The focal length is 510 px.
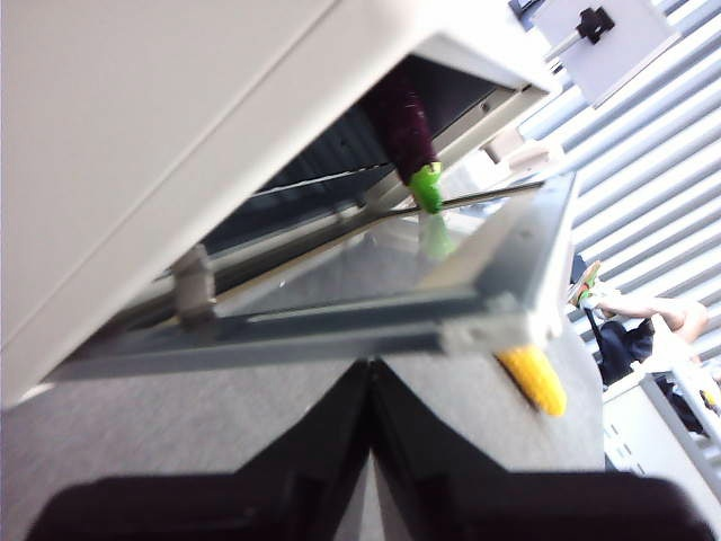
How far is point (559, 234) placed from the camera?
0.486ft

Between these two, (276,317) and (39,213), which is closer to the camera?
(39,213)

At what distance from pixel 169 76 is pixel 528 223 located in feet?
0.388

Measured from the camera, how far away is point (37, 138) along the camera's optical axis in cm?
11.6

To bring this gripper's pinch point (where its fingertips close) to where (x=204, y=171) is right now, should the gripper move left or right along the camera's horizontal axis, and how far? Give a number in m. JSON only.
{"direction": "left", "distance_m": 0.035}

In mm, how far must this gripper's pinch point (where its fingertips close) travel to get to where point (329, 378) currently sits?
224

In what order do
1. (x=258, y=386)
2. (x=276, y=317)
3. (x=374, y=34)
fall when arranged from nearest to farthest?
(x=374, y=34)
(x=276, y=317)
(x=258, y=386)

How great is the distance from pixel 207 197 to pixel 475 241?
0.098 meters

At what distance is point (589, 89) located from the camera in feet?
3.910

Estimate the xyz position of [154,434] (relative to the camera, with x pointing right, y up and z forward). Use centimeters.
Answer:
(-9.7, -7.4, 23.3)

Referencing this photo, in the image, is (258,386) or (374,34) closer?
(374,34)

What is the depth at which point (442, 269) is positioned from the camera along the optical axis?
0.161 metres

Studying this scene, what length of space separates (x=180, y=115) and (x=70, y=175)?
0.114ft

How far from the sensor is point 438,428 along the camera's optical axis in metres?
0.092

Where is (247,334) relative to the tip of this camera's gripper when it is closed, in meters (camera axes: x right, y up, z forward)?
(-0.034, 0.013, 0.015)

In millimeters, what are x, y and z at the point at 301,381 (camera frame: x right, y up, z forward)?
(-42, -69, 320)

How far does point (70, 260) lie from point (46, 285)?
0.013 metres

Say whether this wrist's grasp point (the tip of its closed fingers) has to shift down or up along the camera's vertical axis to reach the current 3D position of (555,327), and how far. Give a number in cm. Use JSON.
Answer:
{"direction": "up", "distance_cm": 1.9}

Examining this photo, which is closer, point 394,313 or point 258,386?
point 394,313

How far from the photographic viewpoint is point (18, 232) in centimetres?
12.7

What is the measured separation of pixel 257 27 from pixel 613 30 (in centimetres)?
129.3

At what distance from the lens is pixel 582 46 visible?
1.190 meters

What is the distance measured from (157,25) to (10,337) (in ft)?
0.340

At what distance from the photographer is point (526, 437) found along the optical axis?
532mm

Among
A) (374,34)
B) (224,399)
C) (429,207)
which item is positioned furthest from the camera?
(429,207)

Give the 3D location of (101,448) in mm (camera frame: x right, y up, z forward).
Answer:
(-110, -73, 213)

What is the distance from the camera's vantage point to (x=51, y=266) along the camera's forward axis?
0.129 meters
